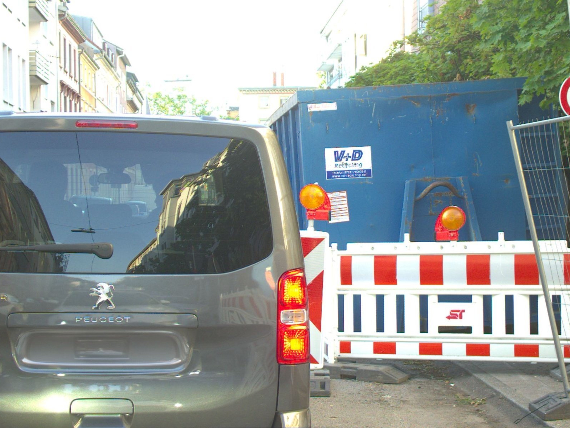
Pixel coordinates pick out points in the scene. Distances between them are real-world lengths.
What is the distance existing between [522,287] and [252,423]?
17.3ft

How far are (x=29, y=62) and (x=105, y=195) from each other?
43.2m

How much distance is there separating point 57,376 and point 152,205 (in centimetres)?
80

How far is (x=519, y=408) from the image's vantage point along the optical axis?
29.4ft

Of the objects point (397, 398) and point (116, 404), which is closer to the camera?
point (116, 404)

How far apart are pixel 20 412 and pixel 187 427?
0.69 m

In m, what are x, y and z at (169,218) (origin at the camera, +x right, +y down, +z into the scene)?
(-0.48, 0.02, 5.04)

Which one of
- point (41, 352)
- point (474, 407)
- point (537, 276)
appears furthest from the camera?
point (537, 276)

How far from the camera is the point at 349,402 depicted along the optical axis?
9.38 metres

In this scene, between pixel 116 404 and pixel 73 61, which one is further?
pixel 73 61

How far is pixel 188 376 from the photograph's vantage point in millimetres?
5095

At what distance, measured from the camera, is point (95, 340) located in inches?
197

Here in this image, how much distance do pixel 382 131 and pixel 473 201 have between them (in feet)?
3.58

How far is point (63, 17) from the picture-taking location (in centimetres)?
5795

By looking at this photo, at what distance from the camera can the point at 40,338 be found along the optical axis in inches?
195

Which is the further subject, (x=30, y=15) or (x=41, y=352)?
(x=30, y=15)

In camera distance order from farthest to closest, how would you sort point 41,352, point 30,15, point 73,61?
point 73,61
point 30,15
point 41,352

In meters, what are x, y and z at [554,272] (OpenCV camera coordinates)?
(2.19, 0.47, 9.92)

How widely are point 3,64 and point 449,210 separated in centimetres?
3158

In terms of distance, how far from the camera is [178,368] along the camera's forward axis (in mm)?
5046

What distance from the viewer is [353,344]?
403 inches

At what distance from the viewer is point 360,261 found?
10.5 m

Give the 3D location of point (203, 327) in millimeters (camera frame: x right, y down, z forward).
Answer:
(-332, 462, 4998)
